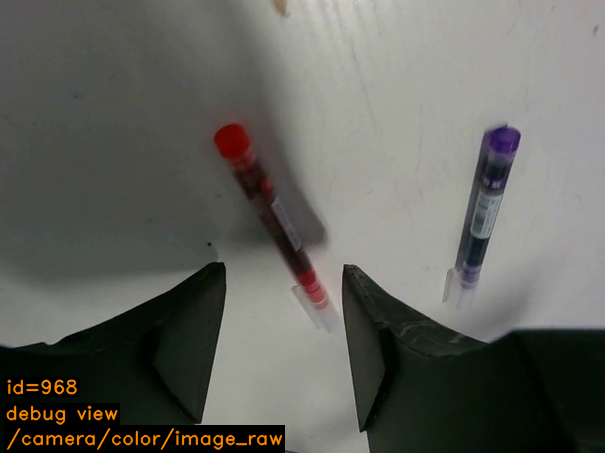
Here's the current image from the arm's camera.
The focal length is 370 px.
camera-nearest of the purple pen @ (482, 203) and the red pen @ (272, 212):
red pen
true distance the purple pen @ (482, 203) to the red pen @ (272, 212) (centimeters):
9.4
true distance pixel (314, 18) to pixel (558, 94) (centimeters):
9.8
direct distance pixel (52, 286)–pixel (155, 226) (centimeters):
5.0
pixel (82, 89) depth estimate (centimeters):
9.0
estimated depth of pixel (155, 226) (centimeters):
12.9
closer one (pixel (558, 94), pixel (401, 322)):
pixel (401, 322)
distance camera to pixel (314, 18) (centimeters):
9.1
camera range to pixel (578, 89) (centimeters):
13.1
